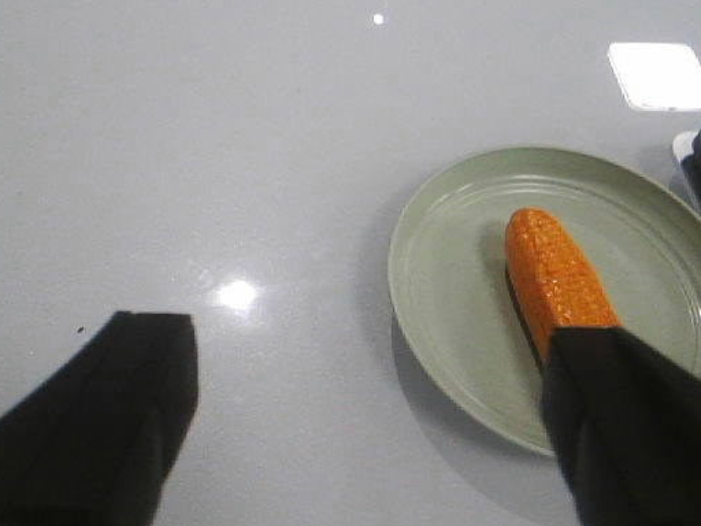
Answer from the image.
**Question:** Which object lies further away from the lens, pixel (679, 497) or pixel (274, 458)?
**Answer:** pixel (274, 458)

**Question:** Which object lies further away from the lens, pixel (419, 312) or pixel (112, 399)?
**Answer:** pixel (419, 312)

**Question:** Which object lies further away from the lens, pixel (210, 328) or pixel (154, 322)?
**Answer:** pixel (210, 328)

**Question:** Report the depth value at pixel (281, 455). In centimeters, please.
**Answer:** around 33.1 centimeters

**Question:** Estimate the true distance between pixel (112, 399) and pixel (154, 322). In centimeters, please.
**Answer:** around 1.9 centimeters

